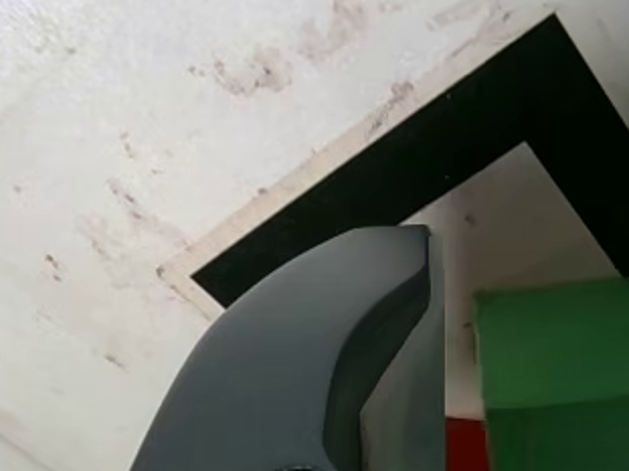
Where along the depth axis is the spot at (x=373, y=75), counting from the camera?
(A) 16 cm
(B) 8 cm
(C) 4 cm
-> (A) 16 cm
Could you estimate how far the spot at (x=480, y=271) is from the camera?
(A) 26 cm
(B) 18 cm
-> (B) 18 cm
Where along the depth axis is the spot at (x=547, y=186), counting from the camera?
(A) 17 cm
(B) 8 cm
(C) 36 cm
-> (A) 17 cm
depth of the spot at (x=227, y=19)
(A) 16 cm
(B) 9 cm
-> (A) 16 cm
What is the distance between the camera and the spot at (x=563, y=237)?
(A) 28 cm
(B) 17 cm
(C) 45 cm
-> (B) 17 cm
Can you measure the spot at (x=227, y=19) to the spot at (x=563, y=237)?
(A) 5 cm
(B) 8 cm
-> (B) 8 cm
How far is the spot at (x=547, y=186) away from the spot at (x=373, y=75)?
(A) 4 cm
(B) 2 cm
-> (A) 4 cm
